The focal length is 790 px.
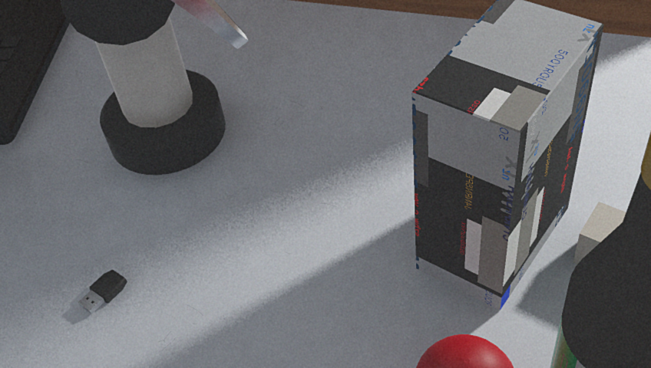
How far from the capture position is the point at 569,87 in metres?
0.42

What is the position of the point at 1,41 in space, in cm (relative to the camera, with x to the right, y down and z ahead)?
(-29.7, -13.1, 72.0)

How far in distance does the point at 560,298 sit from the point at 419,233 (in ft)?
0.32

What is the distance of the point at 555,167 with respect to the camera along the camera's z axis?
46.1cm

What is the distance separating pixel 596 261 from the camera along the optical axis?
0.31 meters

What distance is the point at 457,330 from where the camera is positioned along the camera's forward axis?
1.581 feet

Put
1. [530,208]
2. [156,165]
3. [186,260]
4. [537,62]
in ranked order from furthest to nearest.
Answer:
1. [156,165]
2. [186,260]
3. [530,208]
4. [537,62]

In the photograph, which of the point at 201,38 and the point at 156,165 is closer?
the point at 156,165

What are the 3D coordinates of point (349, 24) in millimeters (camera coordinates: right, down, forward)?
(22, -143, 703)

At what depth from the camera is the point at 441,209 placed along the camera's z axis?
45.5cm

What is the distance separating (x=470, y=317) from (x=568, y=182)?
10.9 cm

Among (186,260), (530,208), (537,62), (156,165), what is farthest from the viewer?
(156,165)

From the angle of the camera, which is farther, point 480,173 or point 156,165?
point 156,165

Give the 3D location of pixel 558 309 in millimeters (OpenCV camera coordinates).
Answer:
(144, 78, 485)

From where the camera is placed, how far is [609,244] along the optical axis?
0.31 meters

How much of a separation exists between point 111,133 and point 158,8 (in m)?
0.12

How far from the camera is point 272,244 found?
21.33 inches

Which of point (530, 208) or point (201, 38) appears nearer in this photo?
point (530, 208)

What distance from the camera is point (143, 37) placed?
1.687 ft

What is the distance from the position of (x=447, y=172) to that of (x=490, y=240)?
0.05 metres

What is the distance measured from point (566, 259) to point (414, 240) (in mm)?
100

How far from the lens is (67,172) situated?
0.61 meters

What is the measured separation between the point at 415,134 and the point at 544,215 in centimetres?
11.6
